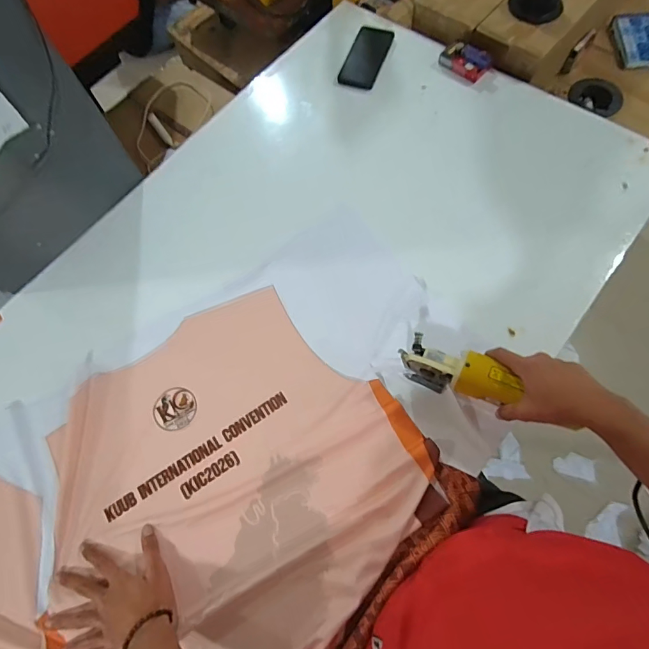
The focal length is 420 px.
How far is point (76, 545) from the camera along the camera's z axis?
0.593 m

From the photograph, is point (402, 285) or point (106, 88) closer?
point (402, 285)

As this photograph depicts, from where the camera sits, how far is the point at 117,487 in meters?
0.622

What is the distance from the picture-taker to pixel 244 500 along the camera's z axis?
60.6 cm

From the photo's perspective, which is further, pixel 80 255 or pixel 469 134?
pixel 469 134

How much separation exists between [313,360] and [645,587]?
0.475 m

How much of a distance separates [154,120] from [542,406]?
3.342 feet

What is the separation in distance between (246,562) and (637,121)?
122.2 centimetres

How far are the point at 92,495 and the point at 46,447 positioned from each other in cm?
10.7

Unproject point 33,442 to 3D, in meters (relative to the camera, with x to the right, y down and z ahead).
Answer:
(-0.449, 0.182, 0.641)

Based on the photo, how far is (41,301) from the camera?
720 millimetres

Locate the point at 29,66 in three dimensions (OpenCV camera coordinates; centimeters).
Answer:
(-39.2, -34.3, 55.1)

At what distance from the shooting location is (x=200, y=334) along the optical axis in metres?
0.674

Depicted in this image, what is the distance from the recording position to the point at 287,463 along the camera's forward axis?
0.620 meters

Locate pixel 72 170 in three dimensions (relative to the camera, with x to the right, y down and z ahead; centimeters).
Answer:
(-42.3, -25.9, 69.7)

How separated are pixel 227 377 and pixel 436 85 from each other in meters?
0.717

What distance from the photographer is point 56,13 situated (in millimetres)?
802

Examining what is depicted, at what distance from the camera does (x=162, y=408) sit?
2.161 feet

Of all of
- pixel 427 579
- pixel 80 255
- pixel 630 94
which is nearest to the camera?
pixel 427 579

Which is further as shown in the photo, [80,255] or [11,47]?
[80,255]

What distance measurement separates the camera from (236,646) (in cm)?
54.1

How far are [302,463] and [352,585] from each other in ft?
0.557

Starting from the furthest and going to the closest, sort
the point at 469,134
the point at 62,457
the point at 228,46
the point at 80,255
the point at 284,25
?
1. the point at 228,46
2. the point at 284,25
3. the point at 469,134
4. the point at 80,255
5. the point at 62,457
